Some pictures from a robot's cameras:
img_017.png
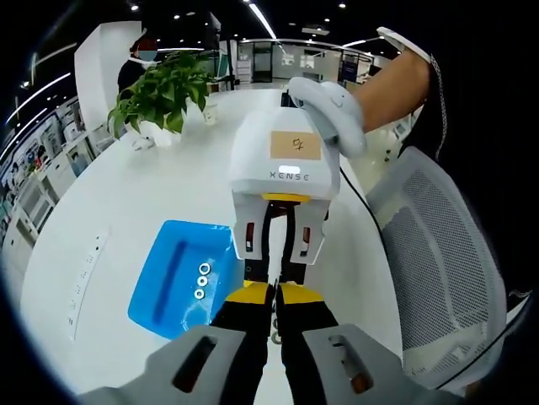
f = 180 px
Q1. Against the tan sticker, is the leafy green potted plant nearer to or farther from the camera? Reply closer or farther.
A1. farther

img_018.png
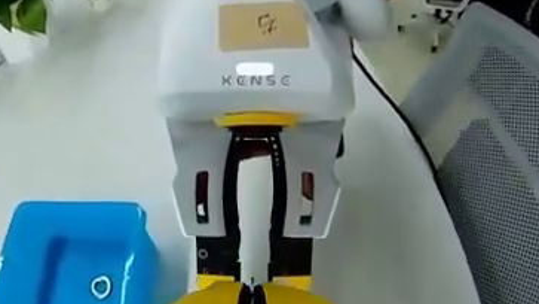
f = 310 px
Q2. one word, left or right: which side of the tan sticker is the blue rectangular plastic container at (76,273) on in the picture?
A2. left

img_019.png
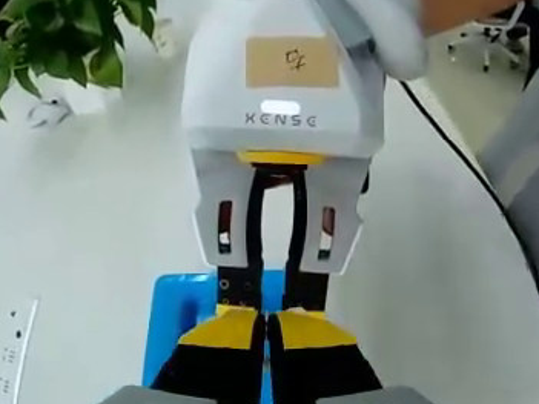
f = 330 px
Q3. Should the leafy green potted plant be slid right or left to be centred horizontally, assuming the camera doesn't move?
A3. right

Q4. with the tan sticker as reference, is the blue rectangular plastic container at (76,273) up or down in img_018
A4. down

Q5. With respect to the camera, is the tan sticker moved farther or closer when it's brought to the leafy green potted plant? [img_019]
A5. farther

